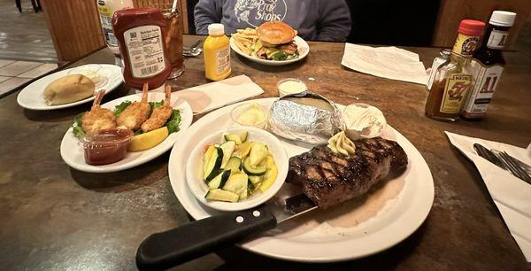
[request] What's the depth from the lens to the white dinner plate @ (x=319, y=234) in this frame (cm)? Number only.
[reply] 41.5
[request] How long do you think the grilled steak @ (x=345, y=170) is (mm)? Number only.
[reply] 147
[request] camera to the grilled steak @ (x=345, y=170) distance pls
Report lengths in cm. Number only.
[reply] 44.9
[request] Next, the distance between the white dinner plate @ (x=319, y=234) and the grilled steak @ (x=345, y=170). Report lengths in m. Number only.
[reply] 0.084
